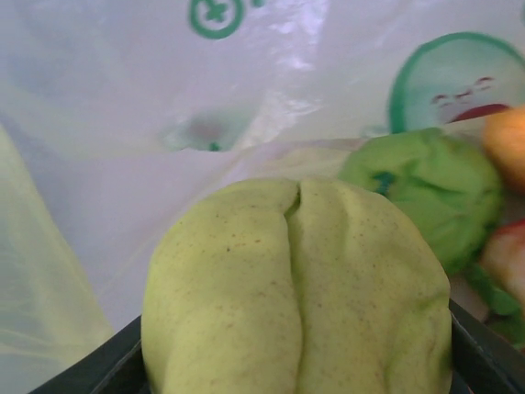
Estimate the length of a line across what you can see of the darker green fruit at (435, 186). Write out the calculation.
True size ~ 6.0 cm
Endpoints: (380, 137), (489, 234)
Size in the image = sqrt((489 - 380)**2 + (234 - 137)**2) = 146 px
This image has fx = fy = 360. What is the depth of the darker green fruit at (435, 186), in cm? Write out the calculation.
Depth = focal length * true size / size in the image = 360 * 6.0 / 146 = 14.8 cm
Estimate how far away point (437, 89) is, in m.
0.138
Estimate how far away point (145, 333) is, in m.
0.067
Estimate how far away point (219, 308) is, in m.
0.062
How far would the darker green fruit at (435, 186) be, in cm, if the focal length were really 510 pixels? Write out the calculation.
Depth = focal length * true size / size in the image = 510 * 6.0 / 146 = 21.0 cm
